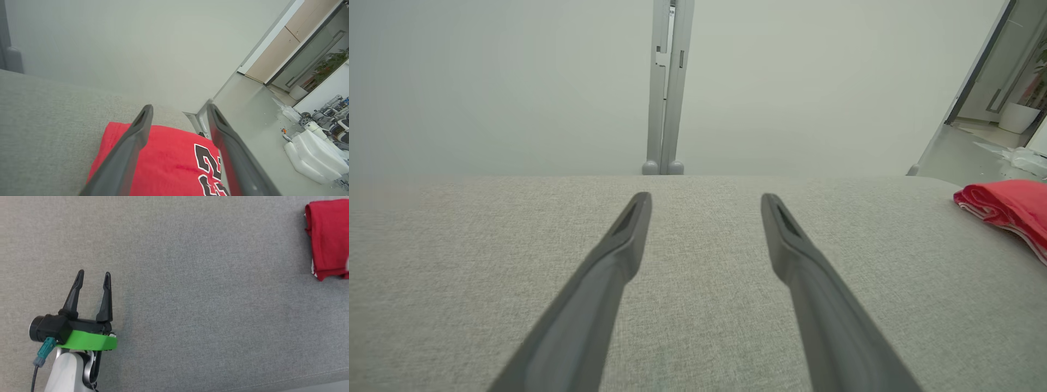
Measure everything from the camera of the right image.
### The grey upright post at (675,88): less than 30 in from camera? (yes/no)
yes

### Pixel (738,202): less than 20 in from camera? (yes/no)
yes

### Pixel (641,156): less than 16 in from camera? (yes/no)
no

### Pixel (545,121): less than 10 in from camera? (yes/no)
no

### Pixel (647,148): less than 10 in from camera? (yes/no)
no

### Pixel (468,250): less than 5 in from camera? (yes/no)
no

